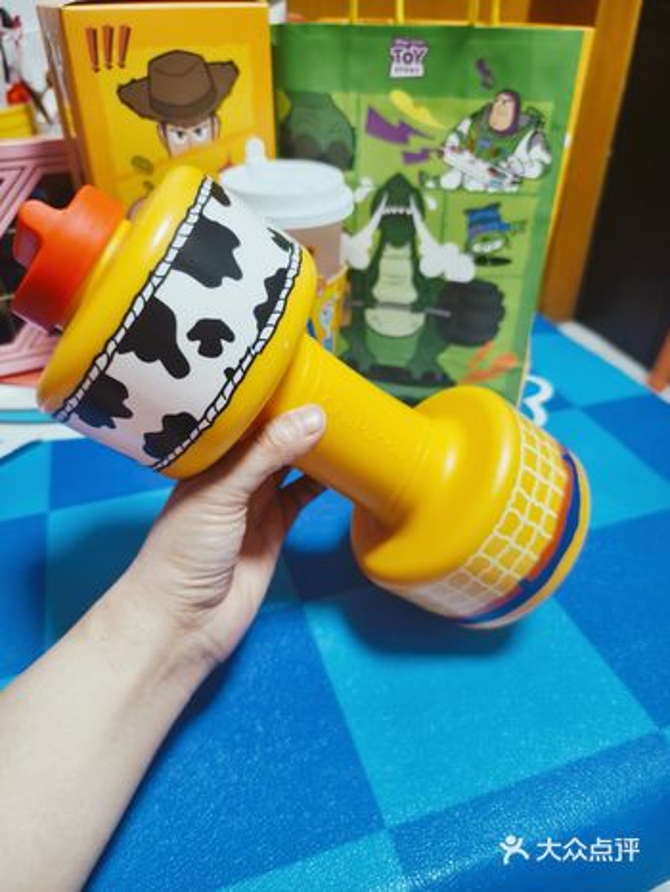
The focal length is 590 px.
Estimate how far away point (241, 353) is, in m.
0.21
